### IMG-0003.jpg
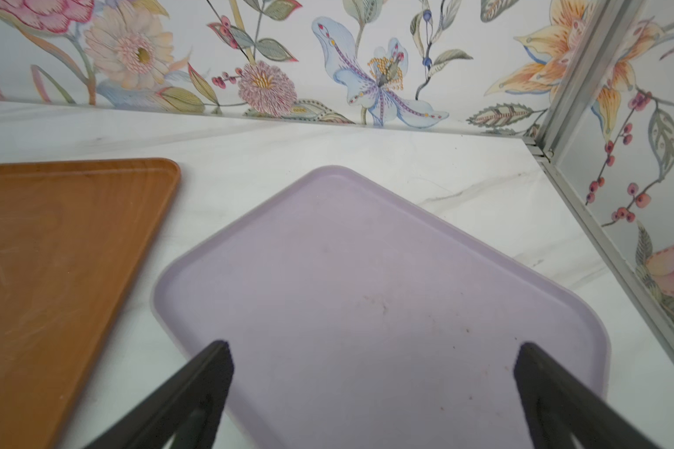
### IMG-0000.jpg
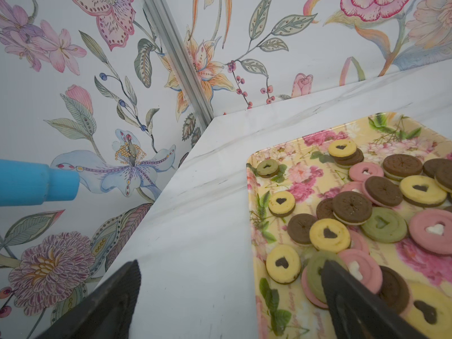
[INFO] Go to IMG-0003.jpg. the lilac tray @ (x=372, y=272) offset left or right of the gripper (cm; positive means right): -0.3
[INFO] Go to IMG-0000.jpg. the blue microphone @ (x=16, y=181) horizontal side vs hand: left
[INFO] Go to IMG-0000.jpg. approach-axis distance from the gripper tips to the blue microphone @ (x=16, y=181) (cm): 6.2
